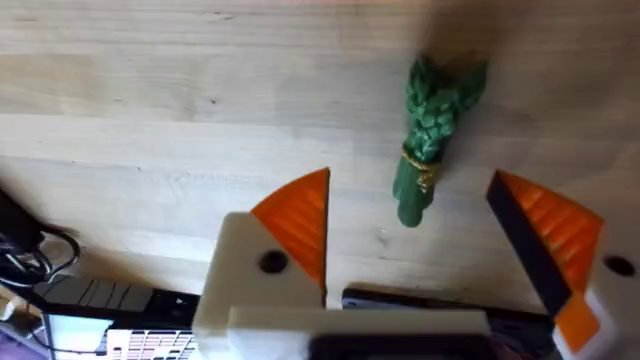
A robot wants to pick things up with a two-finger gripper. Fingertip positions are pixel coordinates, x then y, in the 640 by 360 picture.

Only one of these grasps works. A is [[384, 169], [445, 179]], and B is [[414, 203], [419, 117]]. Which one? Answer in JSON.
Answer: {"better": "A", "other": "finger_hits_object"}

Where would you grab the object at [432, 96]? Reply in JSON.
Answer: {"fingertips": [[383, 134], [463, 149]]}

